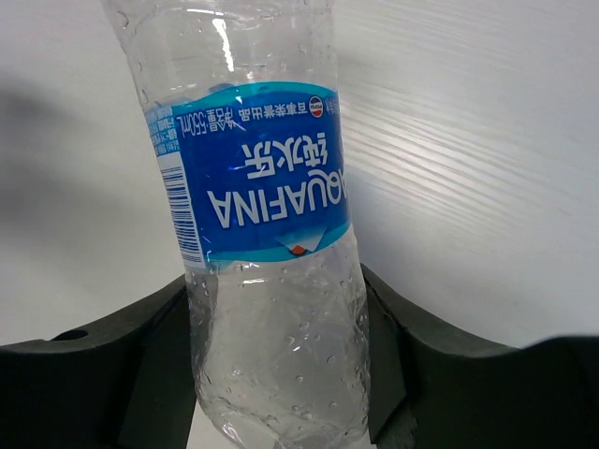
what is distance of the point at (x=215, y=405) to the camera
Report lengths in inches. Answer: 4.3
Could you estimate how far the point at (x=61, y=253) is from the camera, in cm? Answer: 26.8
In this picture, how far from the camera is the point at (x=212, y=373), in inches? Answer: 4.2
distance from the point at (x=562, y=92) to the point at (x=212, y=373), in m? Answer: 0.210
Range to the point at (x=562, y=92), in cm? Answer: 18.5
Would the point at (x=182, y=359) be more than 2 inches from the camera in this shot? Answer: Yes.
